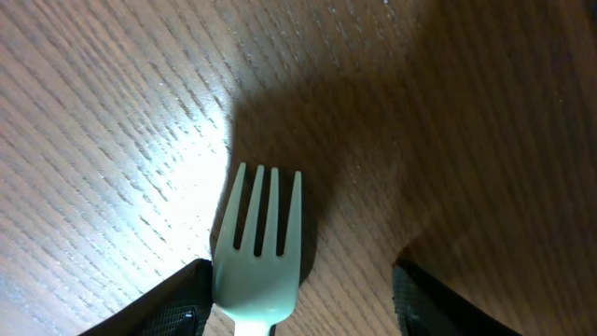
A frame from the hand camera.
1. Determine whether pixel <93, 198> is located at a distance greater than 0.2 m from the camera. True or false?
False.
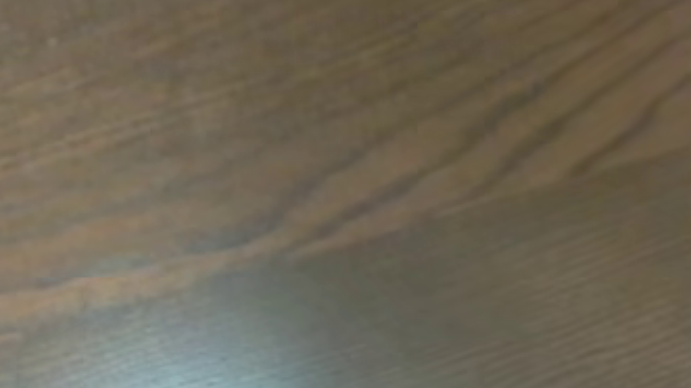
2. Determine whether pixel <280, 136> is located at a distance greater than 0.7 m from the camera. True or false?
False.
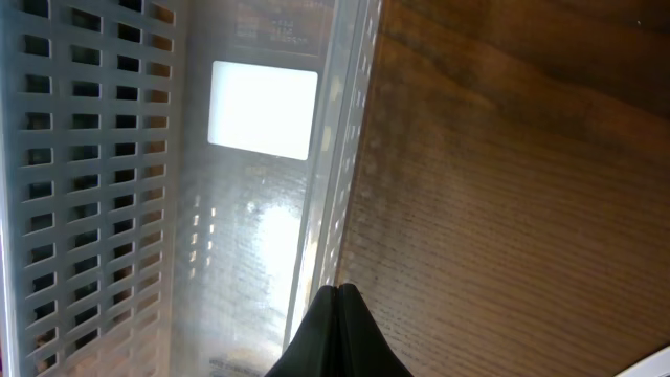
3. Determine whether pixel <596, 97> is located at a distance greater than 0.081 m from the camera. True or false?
True.
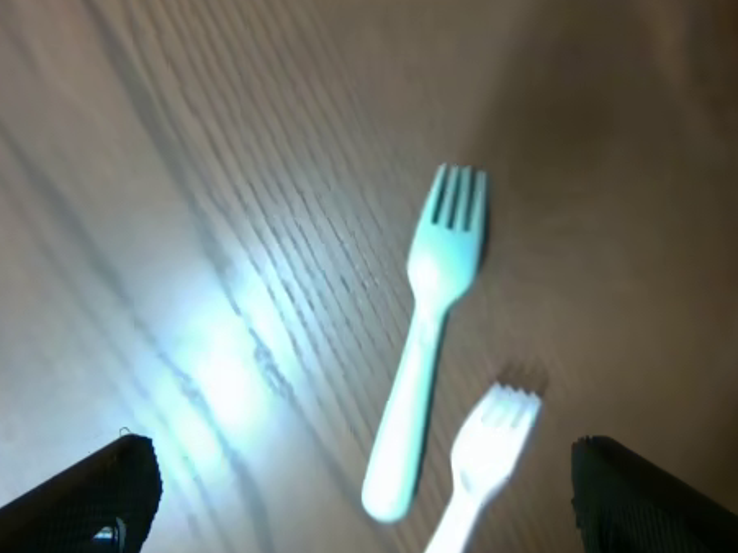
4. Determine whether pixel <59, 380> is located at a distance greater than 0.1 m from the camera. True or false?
True.
